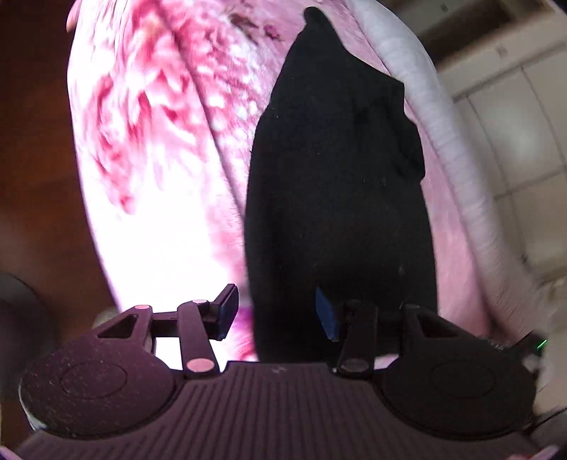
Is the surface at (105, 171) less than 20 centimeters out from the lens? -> No.
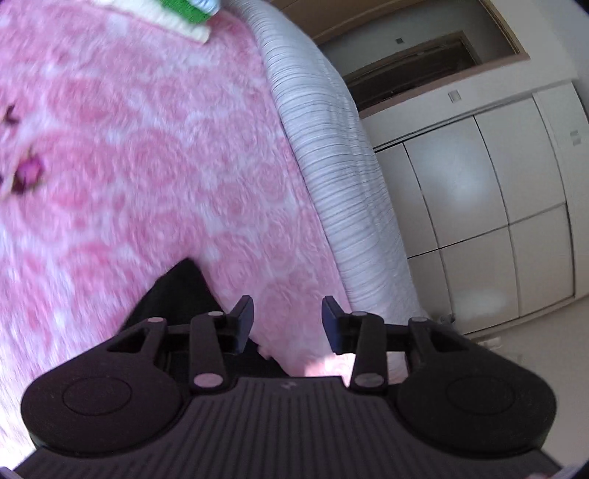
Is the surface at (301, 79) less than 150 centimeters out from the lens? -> Yes.
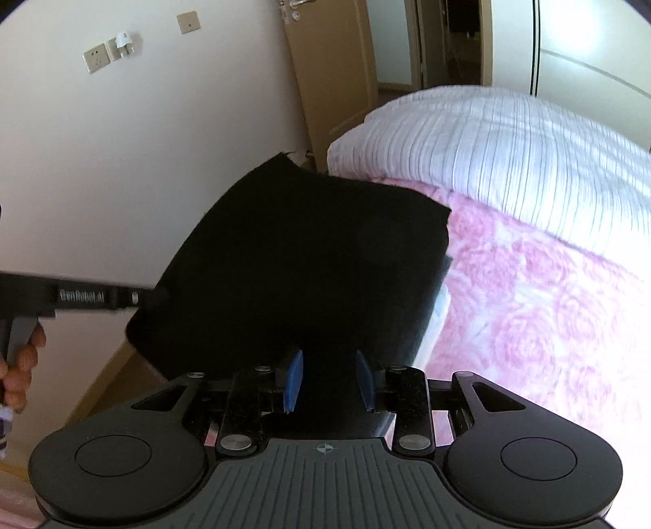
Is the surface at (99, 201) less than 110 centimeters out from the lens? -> Yes.
